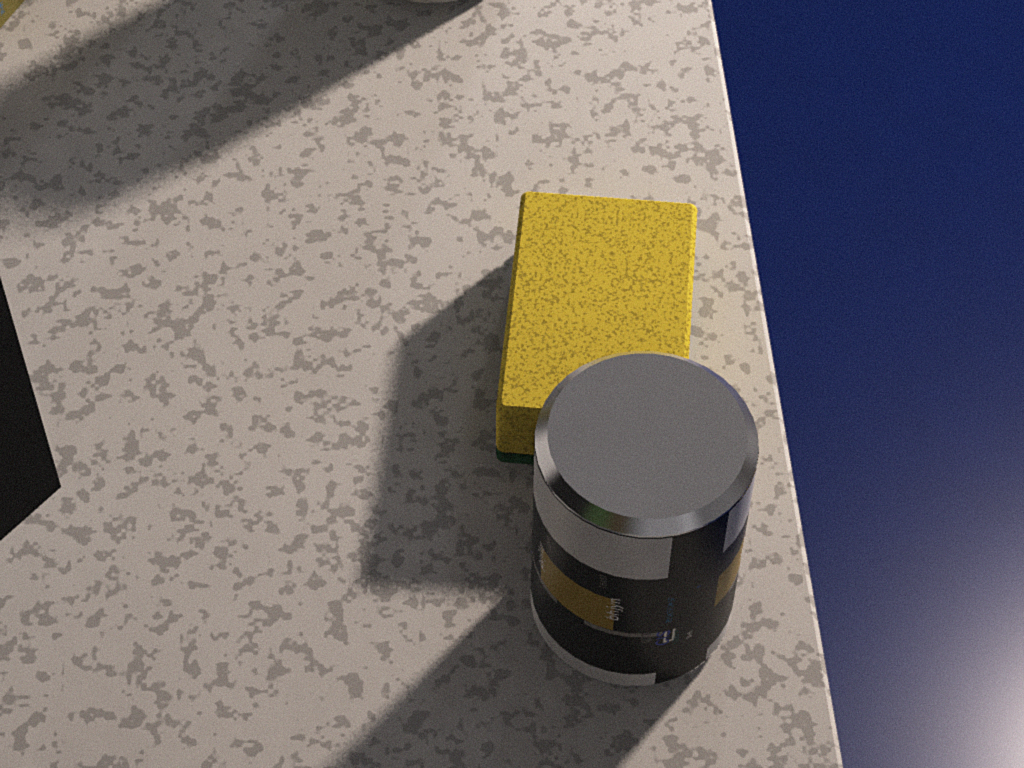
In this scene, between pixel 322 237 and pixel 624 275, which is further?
pixel 322 237

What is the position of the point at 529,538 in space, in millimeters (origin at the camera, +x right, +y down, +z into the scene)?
(7, 58, 834)

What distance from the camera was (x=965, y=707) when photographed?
1.80m

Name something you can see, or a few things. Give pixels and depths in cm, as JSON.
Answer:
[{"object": "sponge", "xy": [588, 297], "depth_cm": 85.5}]

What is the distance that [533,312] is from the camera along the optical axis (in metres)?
0.85

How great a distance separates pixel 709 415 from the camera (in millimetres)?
733

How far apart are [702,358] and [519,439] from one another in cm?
9.1

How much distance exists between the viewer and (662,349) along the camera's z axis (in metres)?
0.84

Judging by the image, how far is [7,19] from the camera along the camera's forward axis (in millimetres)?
989

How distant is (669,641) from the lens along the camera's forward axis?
769 mm

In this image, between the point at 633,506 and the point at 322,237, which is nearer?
the point at 633,506

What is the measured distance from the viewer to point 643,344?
2.763 feet

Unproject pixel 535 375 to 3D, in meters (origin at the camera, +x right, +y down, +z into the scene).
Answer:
(0.009, -0.003, 0.833)

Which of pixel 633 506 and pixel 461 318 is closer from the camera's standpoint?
pixel 633 506

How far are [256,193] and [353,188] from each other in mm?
41

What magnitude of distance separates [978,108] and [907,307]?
0.27 metres

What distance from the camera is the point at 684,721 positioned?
2.591 ft

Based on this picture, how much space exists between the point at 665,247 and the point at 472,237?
0.09 meters
